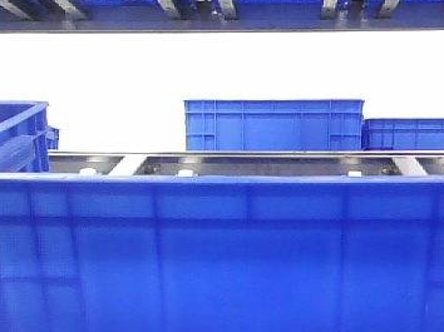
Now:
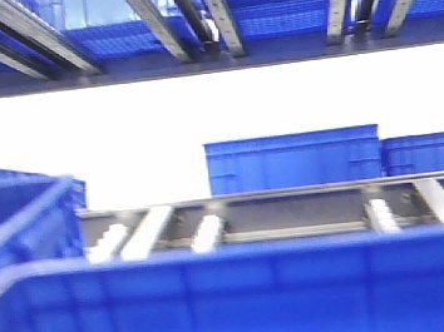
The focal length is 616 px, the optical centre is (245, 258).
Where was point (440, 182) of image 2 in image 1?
[419, 160]
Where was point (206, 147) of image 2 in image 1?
[187, 103]
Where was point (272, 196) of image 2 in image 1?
[250, 156]
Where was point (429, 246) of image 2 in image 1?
[409, 195]
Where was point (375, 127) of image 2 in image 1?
[361, 103]
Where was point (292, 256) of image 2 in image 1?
[268, 189]
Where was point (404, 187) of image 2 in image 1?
[383, 162]
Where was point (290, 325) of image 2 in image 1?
[257, 262]
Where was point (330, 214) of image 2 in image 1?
hidden
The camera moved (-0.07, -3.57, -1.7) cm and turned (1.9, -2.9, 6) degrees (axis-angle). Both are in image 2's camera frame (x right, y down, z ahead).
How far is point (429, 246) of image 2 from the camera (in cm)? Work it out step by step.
Same point in image 1: (409, 195)
Lens distortion: small
Corrected for the turn = (409, 195) rotated by (-1.9, 2.9, -6) degrees = (436, 196)
Parallax in y = 196 - 246 = -50 px
Pixels from centre = 196 - 258 = -62 px
Depth = (focal length · move down - pixels from centre · move ahead) / parallax = (616 · (-3.57) - (-62) · (-1.7)) / (-50) = (-2199.12 - 105.4) / (-50) = -2304.52 / (-50) = 46.1 cm
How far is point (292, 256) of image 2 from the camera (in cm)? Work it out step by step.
Same point in image 1: (268, 189)
Lens distortion: small
Corrected for the turn = (268, 189) rotated by (-1.9, 2.9, -6) degrees = (293, 206)
Parallax in y = 206 - 256 = -50 px
Pixels from centre = 206 - 258 = -52 px
Depth = (focal length · move down - pixels from centre · move ahead) / parallax = (616 · (-3.57) - (-52) · (-1.7)) / (-50) = (-2199.12 - 88.4) / (-50) = -2287.52 / (-50) = 45.8 cm
